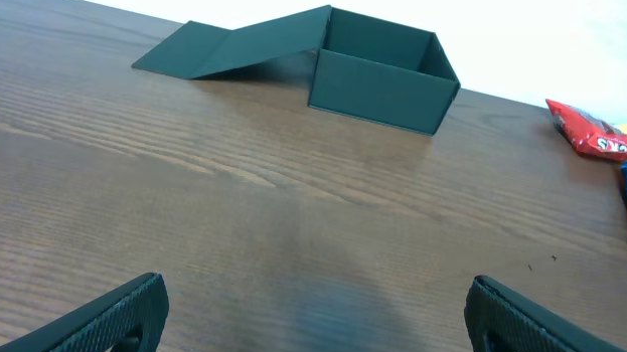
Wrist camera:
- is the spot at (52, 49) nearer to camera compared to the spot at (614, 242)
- No.
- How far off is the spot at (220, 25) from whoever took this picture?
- 591 millimetres.
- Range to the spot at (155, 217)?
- 272 millimetres.
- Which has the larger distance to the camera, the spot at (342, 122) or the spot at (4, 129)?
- The spot at (342, 122).
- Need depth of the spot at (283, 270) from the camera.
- 260 millimetres.
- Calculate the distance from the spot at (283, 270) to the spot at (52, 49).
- 438 millimetres.
